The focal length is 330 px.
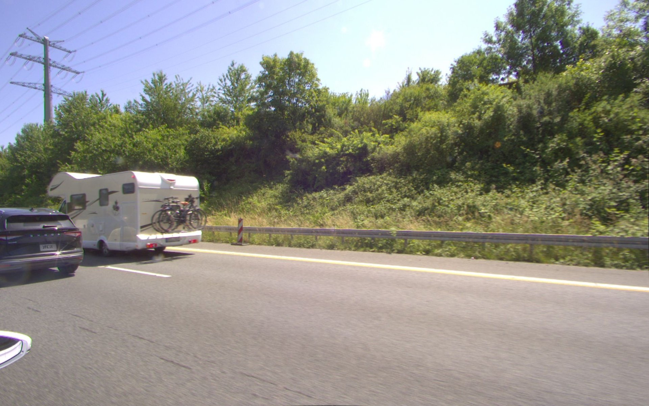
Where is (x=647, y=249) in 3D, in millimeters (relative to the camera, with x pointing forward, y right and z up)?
(8824, 8566, -1021)

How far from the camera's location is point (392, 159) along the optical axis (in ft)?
61.4

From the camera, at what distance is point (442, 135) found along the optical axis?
695 inches

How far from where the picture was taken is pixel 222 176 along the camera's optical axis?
2843 centimetres

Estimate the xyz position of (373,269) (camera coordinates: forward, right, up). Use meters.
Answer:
(8.70, 1.27, -1.52)

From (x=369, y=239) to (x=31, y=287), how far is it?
10102mm

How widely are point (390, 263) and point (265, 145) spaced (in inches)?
697

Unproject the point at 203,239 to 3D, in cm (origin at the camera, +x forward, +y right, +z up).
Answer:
(1173, -430, -102)

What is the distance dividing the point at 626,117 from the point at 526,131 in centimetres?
354

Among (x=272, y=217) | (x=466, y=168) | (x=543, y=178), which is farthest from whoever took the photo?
(x=272, y=217)

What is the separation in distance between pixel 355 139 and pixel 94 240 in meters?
15.6

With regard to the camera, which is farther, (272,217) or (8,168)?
(8,168)

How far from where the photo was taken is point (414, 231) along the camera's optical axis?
12.1m

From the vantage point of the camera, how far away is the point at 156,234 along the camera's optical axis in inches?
407

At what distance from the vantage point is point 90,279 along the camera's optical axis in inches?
292

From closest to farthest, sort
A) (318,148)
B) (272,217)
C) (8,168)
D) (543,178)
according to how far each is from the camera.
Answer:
(543,178) → (272,217) → (318,148) → (8,168)

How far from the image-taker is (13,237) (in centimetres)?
692

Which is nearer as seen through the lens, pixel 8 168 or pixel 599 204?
pixel 599 204

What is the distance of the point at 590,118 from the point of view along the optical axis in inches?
545

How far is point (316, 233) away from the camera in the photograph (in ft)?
46.7

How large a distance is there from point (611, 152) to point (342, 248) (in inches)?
443

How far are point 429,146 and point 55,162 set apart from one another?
4688 centimetres

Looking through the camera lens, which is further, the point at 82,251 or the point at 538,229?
the point at 538,229
